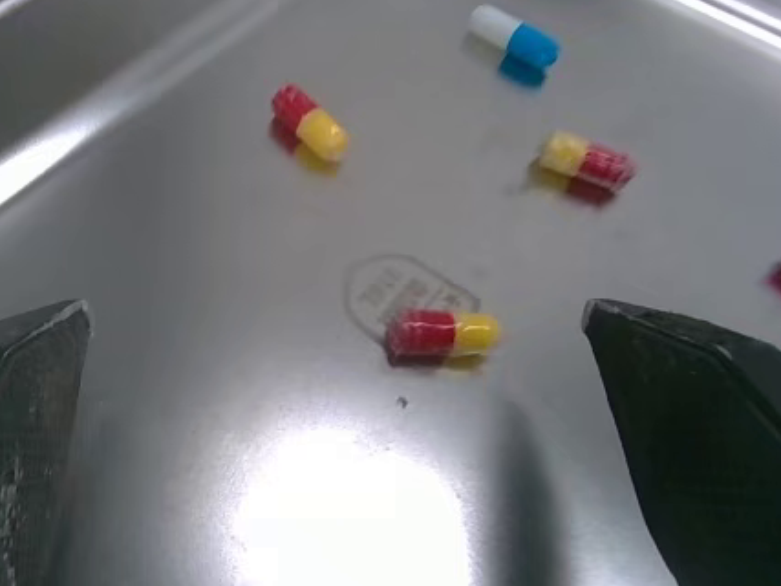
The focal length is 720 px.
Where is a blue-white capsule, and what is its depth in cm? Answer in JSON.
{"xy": [491, 24], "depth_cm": 17.1}
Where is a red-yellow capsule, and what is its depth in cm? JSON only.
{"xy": [297, 108], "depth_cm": 14.7}
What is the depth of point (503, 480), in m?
0.107
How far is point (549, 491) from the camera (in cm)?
10.7
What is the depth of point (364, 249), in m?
0.131
